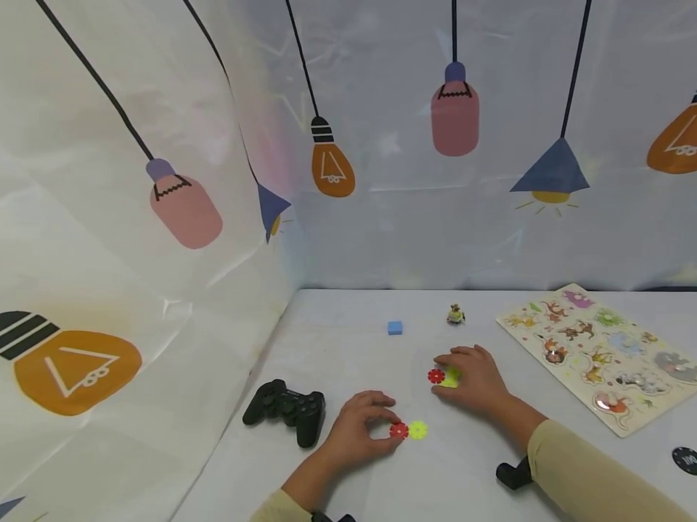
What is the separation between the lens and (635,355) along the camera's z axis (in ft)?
1.781

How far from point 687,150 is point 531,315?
0.412m

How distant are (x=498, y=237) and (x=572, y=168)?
0.197m

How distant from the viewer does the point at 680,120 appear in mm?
453

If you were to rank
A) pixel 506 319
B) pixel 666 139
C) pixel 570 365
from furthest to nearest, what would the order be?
pixel 506 319 > pixel 570 365 > pixel 666 139

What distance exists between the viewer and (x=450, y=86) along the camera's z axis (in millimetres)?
498

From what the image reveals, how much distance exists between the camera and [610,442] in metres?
1.517

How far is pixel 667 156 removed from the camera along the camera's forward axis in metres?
0.490

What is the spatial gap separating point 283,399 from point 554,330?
0.548 metres

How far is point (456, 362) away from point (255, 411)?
0.372 metres

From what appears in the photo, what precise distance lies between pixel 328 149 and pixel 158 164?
289 mm

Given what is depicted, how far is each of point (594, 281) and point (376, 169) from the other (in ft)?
1.804

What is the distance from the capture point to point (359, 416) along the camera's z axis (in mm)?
537

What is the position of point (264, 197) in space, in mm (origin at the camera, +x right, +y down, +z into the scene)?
(-162, -137, 675)

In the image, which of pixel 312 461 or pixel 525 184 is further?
pixel 525 184

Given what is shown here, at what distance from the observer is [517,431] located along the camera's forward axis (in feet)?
1.553

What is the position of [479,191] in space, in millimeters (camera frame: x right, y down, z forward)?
(247, -147, 604)

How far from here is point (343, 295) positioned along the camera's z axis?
0.881m

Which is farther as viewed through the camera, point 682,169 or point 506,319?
point 506,319

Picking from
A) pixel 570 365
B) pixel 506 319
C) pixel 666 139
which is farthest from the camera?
pixel 506 319

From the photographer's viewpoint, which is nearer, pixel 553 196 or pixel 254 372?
pixel 553 196

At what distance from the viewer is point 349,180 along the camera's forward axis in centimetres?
66.2

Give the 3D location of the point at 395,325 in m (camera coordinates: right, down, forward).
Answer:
(0.106, 0.160, 0.731)
